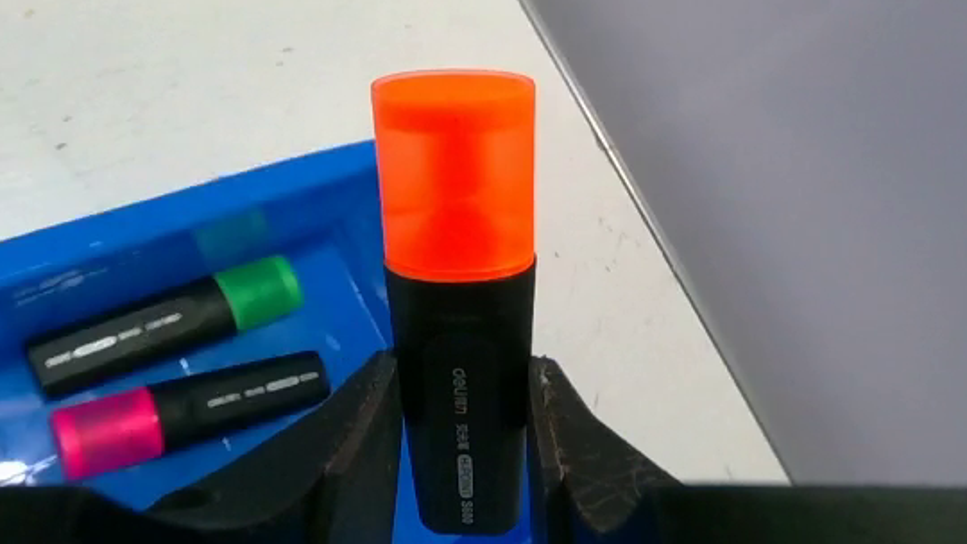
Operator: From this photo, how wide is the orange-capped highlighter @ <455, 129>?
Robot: 27 mm
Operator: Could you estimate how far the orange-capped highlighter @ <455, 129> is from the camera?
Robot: 111 mm
